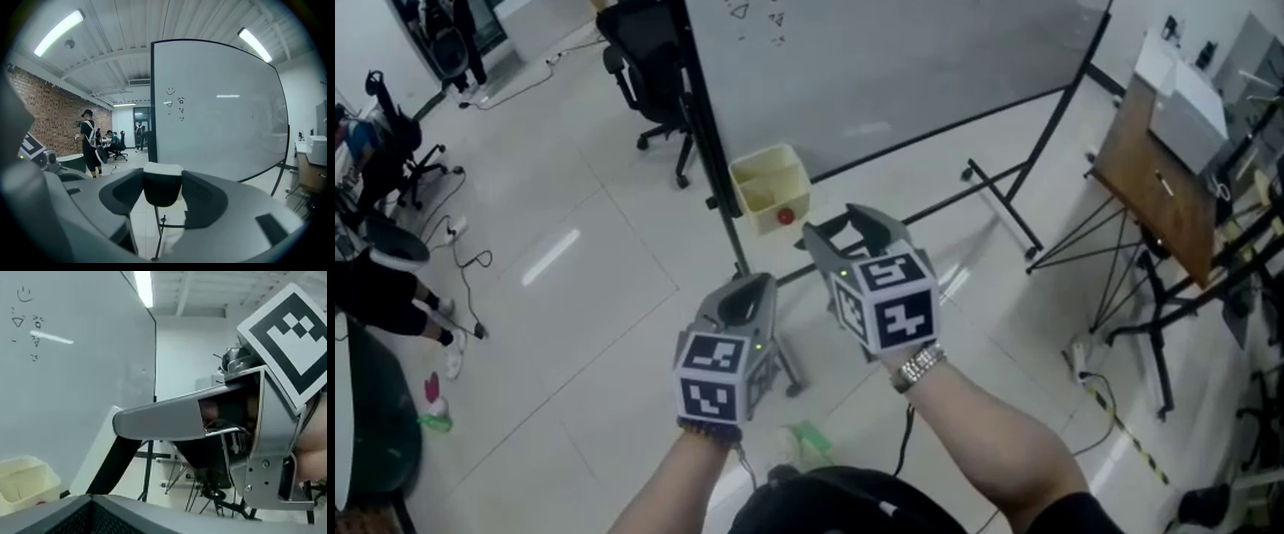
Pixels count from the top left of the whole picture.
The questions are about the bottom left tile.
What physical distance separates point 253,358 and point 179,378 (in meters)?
3.257

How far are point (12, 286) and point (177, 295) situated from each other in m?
3.264

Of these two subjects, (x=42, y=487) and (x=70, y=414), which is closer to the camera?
(x=42, y=487)

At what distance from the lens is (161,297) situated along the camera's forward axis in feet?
9.840

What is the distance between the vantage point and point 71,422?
1.374ft

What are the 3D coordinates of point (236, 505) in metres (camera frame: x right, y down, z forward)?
(0.841, 1.059, 1.799)

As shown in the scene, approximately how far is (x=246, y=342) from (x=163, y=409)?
7.6cm

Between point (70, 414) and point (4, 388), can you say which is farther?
point (70, 414)

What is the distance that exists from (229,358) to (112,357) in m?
0.550

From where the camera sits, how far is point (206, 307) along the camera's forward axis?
11.393ft

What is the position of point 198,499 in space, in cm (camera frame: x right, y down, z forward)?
(46.7, 112.1, 201.2)

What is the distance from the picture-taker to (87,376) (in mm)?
484

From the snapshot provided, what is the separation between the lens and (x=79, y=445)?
1.509 feet

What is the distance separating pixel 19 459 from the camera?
0.252 m

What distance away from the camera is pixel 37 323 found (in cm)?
28.6

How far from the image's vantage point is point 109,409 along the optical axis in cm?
63.8

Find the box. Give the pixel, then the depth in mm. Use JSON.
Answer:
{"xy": [21, 481], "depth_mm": 218}
